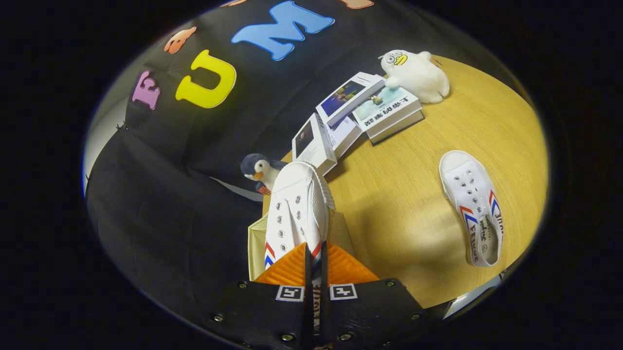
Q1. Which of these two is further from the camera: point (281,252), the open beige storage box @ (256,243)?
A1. Farther: the open beige storage box @ (256,243)

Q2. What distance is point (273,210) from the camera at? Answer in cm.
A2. Roughly 18 centimeters from the viewpoint.

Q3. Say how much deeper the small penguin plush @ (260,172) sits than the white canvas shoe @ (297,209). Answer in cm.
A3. Just about 37 centimeters.

